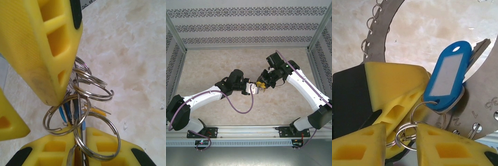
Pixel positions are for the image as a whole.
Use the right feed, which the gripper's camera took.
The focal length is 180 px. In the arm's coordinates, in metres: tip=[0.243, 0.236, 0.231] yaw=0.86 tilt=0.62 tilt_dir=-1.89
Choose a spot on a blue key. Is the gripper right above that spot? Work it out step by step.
Blue key: at (449, 74)
Spot straight below the gripper: (423, 101)
Gap right in the image ≈ 0.010 m
Gap up in the image ≈ 0.021 m
Image right, in the arm's axes = (cos(yaw), sin(yaw)) = (cos(0.86), sin(0.86)) = (0.652, 0.758)
Image up, in the arm's axes = (-sin(yaw), cos(yaw)) = (-0.758, 0.652)
Move = gap right × image right + gap up × image up = 0.010 × (0.652, 0.758) + 0.021 × (-0.758, 0.652) = (-0.009, 0.021) m
Goal = tip + move = (0.243, 0.236) + (-0.009, 0.021) = (0.234, 0.257) m
Length of the move = √((-0.009)² + 0.021²) = 0.023 m
Lined up (within 0.02 m)? 0.023 ≥ 0.02, so no
